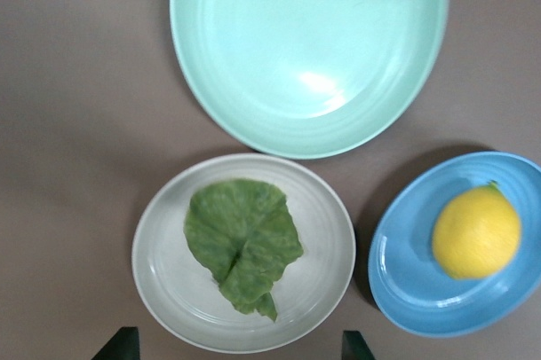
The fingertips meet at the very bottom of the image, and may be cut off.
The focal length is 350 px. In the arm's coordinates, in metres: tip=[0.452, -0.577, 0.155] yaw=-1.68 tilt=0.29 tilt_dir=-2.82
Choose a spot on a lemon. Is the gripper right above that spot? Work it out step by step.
Lemon: pixel (476, 234)
Spot straight below the gripper: (230, 233)
Gap right in the picture ≈ 0.212 m
Gap up in the picture ≈ -0.005 m
Picture right, in the arm's axes = (cos(yaw), sin(yaw)) = (cos(-1.68), sin(-1.68)) = (-0.109, -0.994)
Picture up, in the arm's axes = (-sin(yaw), cos(yaw)) = (0.994, -0.109)
Move = gap right × picture right + gap up × picture up = 0.212 × (-0.109, -0.994) + (-0.005) × (0.994, -0.109) = (-0.028, -0.210) m
Target = tip + move = (0.452, -0.577) + (-0.028, -0.210) = (0.424, -0.787) m
Length of the move = √((-0.028)² + (-0.210)²) = 0.212 m
Lined up (within 0.02 m)? 0.212 ≥ 0.02, so no
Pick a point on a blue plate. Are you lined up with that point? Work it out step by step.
Blue plate: pixel (429, 303)
Spot straight below the gripper: (230, 233)
Gap right in the picture ≈ 0.205 m
Gap up in the picture ≈ -0.100 m
Picture right, in the arm's axes = (cos(yaw), sin(yaw)) = (cos(-1.68), sin(-1.68)) = (-0.109, -0.994)
Picture up, in the arm's axes = (-sin(yaw), cos(yaw)) = (0.994, -0.109)
Move = gap right × picture right + gap up × picture up = 0.205 × (-0.109, -0.994) + (-0.100) × (0.994, -0.109) = (-0.122, -0.193) m
Target = tip + move = (0.452, -0.577) + (-0.122, -0.193) = (0.330, -0.770) m
Length of the move = √((-0.122)² + (-0.193)²) = 0.228 m
Lined up (within 0.02 m)? 0.228 ≥ 0.02, so no
